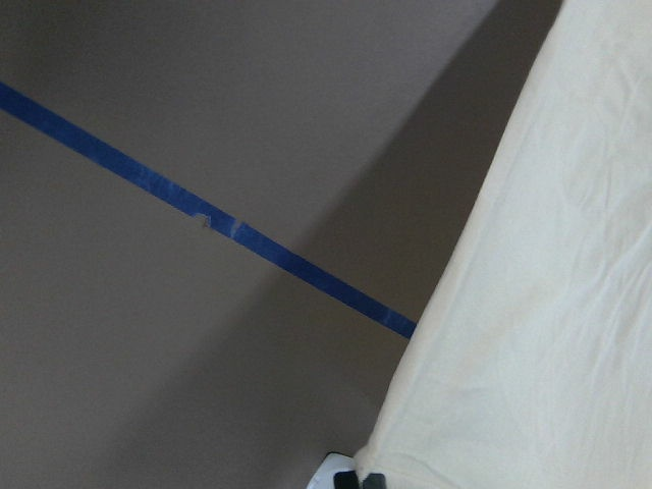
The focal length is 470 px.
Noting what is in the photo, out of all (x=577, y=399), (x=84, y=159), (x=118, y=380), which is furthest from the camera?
(x=577, y=399)

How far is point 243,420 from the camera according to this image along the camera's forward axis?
250 millimetres

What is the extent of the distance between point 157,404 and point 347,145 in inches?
6.46

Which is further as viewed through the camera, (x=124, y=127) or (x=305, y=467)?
(x=305, y=467)

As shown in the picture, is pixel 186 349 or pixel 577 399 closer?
pixel 186 349

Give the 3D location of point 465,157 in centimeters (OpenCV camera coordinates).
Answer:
(7.7, -5.0, 26.3)

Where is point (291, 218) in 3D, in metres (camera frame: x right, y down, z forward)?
(-0.018, -0.015, 0.246)

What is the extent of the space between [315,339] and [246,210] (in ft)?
0.258

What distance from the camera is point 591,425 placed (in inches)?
11.32

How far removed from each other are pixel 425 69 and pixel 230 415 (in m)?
0.209

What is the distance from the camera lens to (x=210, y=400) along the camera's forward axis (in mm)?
245

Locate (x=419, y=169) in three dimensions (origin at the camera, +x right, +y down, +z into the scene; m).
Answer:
(0.050, -0.042, 0.258)

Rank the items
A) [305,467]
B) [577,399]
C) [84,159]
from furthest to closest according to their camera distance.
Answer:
[577,399], [305,467], [84,159]

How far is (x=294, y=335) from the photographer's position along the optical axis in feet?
0.831

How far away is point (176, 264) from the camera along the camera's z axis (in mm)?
234

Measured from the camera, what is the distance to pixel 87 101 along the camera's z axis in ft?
0.693

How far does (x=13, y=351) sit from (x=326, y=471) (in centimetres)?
17.0

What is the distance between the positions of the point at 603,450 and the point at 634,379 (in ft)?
0.157

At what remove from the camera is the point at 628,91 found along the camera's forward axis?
0.269 m

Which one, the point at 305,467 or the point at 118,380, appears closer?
the point at 118,380

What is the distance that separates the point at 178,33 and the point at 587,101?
221 millimetres

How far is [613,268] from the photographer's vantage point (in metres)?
0.281

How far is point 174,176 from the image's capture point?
0.228 meters
